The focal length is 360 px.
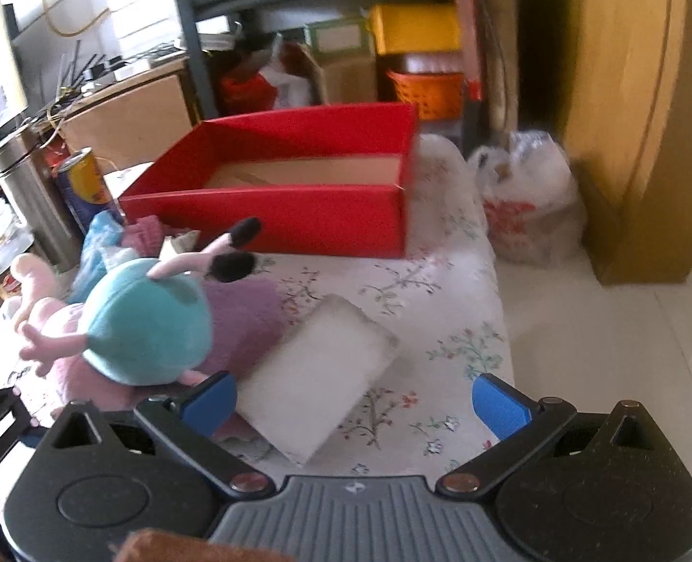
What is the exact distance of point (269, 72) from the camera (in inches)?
27.46

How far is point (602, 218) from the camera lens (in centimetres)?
55.9

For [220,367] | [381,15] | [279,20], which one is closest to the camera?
[220,367]

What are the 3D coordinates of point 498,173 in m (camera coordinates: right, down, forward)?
(0.292, -0.209, 0.632)

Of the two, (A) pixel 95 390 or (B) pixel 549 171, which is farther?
(B) pixel 549 171

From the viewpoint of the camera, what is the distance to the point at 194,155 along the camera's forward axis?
16.51 inches

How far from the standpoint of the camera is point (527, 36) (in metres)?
0.746

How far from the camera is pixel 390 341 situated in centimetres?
22.7

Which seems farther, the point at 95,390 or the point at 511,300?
the point at 511,300

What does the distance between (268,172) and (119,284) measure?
0.303 meters

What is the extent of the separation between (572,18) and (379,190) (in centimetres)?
73.3

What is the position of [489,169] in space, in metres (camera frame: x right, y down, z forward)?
(0.276, -0.218, 0.639)

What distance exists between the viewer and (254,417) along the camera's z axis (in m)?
0.189

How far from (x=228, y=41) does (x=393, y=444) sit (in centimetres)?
90.5

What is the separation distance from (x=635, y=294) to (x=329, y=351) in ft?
2.244

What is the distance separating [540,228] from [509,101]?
0.284 metres

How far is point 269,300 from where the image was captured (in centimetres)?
26.5

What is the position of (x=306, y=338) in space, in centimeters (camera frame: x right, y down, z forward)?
(-2.4, 3.5, 21.9)

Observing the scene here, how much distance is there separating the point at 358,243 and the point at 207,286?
0.123 meters

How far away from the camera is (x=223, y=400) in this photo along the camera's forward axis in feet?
0.355

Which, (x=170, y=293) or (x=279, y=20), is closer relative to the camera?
(x=170, y=293)

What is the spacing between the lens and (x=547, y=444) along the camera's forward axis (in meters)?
0.063

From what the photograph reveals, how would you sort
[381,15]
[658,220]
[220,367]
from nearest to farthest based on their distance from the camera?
1. [220,367]
2. [658,220]
3. [381,15]
